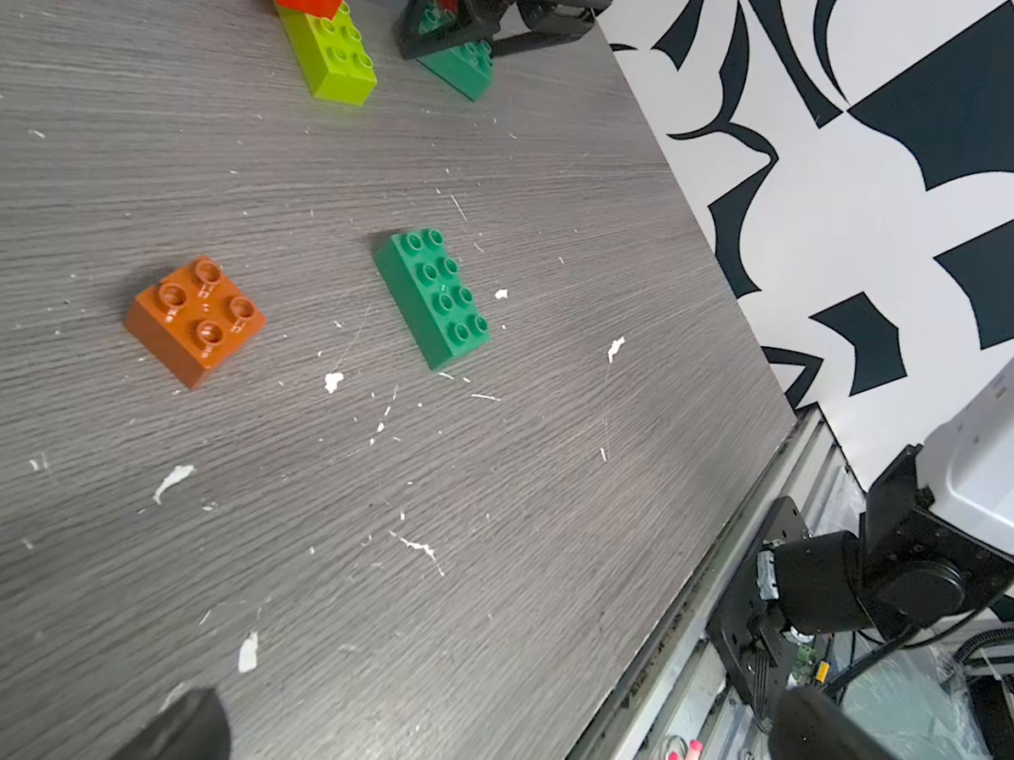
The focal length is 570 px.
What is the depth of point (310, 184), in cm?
28.3
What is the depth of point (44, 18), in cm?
22.1
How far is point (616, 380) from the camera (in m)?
0.41
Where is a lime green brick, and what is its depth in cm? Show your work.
Pixel: (334, 61)
Edges: (299, 65), (361, 39)
Apparent size = √((361 − 299)² + (65 − 39)²) = 67 px
Actual size ≈ 3.7 cm
Depth = focal length × actual size ÷ apparent size = 570 × 3.7 ÷ 67 = 31.5 cm
